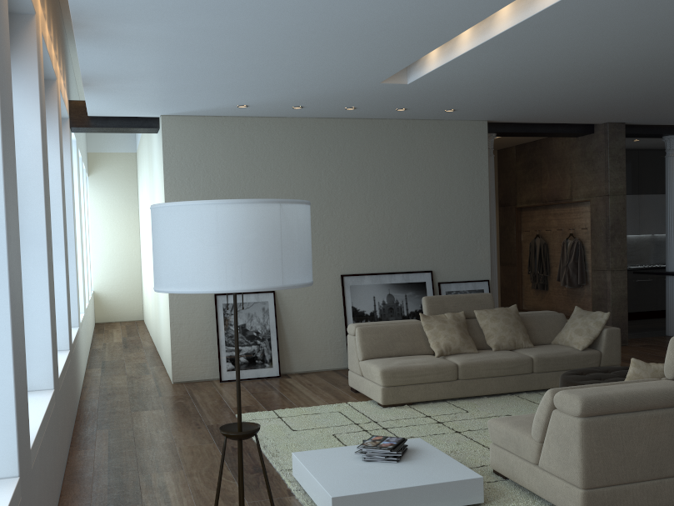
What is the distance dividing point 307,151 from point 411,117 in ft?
4.39

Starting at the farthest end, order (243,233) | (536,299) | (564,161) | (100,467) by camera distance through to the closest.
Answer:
1. (536,299)
2. (564,161)
3. (100,467)
4. (243,233)

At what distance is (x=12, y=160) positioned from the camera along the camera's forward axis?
10.1 ft

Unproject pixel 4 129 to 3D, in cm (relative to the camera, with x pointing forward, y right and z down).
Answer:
(287, -129, -48)

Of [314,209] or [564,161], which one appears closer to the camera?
[314,209]

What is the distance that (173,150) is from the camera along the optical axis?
824 cm

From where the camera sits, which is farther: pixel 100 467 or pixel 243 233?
pixel 100 467

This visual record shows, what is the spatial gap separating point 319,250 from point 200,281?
5.83 m

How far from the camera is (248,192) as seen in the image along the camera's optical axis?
27.9 ft

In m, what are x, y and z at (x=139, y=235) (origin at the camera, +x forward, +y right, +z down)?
(15.36, -4.11, -0.36)

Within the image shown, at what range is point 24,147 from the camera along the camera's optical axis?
4.53 m

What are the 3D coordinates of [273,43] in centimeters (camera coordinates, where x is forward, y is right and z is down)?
(543, -46, -152)

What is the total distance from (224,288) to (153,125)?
600 cm

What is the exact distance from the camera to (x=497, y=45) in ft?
18.7

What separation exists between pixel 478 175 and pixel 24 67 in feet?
19.9

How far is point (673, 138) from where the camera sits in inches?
422

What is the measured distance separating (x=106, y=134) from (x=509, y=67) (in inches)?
422

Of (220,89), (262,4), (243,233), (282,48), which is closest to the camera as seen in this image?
(243,233)

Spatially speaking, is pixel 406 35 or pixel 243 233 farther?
pixel 406 35

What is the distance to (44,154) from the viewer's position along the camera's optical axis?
15.3 ft

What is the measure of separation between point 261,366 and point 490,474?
4.12 metres

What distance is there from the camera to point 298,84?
22.5 ft

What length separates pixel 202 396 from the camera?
7511mm
